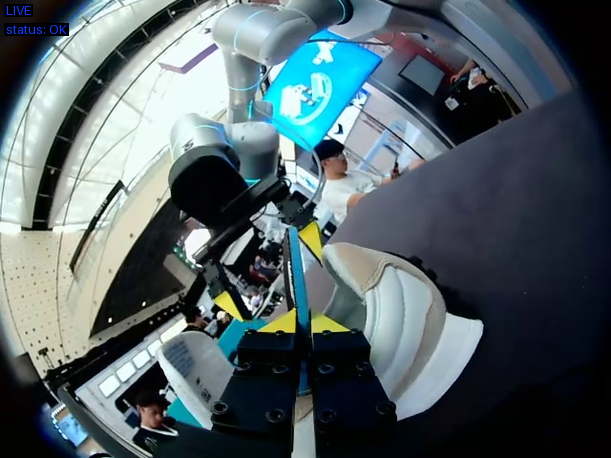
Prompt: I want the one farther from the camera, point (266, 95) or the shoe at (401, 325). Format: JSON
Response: {"answer": "point (266, 95)"}

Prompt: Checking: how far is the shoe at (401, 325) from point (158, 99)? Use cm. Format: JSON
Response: {"answer_cm": 544.4}

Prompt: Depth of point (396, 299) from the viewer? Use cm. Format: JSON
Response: {"answer_cm": 8.6}

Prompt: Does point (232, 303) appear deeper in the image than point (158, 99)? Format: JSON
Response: {"answer": false}

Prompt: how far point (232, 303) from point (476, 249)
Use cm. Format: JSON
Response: {"answer_cm": 24.0}

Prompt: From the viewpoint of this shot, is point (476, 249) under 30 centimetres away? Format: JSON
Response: {"answer": true}

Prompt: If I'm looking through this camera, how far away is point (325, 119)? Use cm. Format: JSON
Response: {"answer_cm": 138.4}

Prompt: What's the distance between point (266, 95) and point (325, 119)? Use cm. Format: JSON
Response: {"answer_cm": 56.7}

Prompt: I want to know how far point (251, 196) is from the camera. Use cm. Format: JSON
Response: {"answer_cm": 20.1}

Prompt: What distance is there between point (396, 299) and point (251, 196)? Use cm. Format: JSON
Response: {"answer_cm": 16.7}

